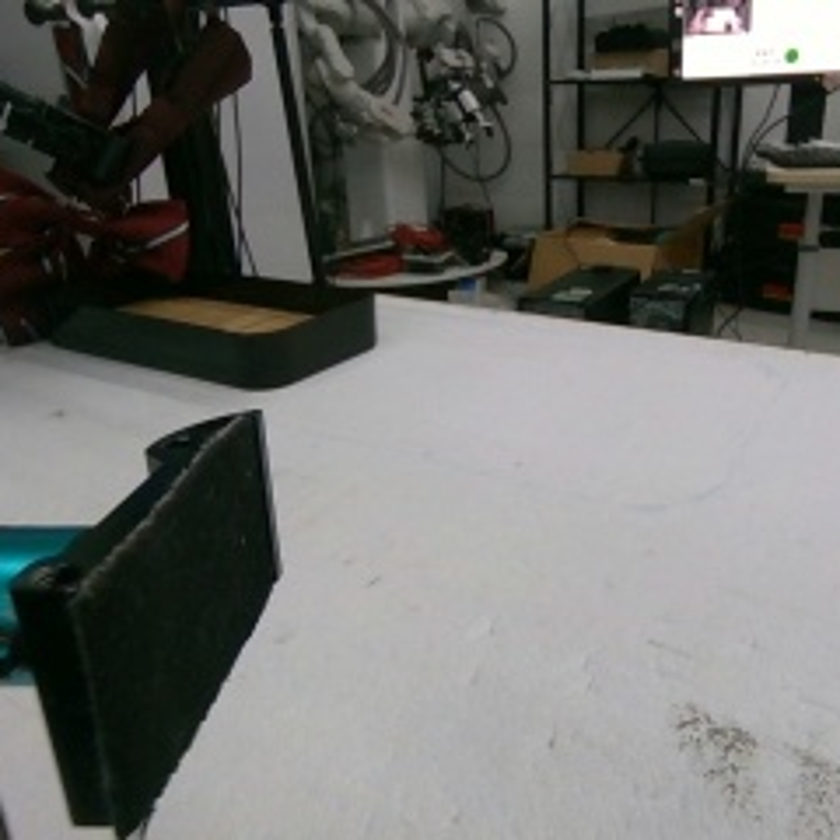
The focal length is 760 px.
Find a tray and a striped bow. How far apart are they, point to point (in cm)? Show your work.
Tray: at (229, 334), depth ≈ 37.1 cm
Striped bow: at (47, 246), depth ≈ 45.7 cm
Offset in the image plane ≈ 15.6 cm
Depth offset = 45.7 − 37.1 = 8.6 cm
Distance = √(offset in the image plane² + depth offset²) = √(15.6² + 8.6²) = 17.8 cm
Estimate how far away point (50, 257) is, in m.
0.458
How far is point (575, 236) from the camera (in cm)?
250.8
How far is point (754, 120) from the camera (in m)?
2.842
